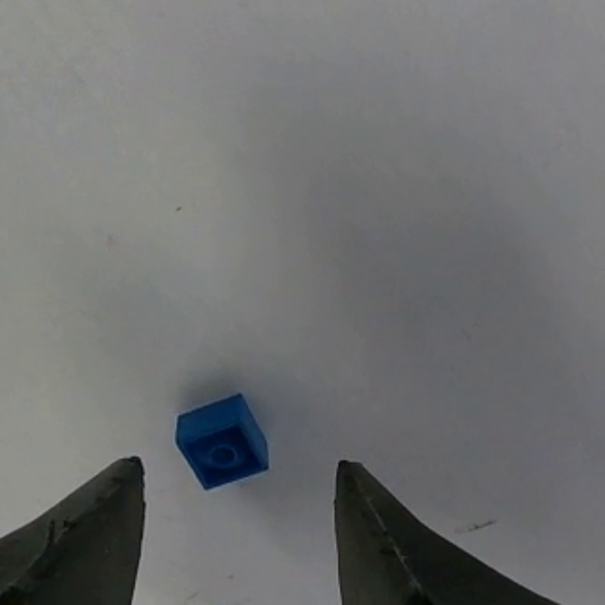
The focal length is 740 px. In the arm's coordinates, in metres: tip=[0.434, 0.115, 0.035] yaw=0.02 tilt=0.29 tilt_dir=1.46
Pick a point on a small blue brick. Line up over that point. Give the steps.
Small blue brick: pixel (220, 438)
Spot straight below the gripper: (236, 431)
Gap right in the image ≈ -0.004 m
Gap up in the image ≈ -0.001 m
Image right, in the arm's axes = (cos(yaw), sin(yaw)) = (cos(0.02), sin(0.02)) = (1.000, 0.020)
Image up, in the arm's axes = (-sin(yaw), cos(yaw)) = (-0.020, 1.000)
Move = gap right × image right + gap up × image up = -0.004 × (1.000, 0.020) + (-0.001) × (-0.020, 1.000) = (-0.004, -0.001) m
Goal = tip + move = (0.434, 0.115) + (-0.004, -0.001) = (0.430, 0.114) m
Distance to move = √((-0.004)² + (-0.001)²) = 0.004 m
Lined up already (within 0.02 m)? 0.004 < 0.02, so yes
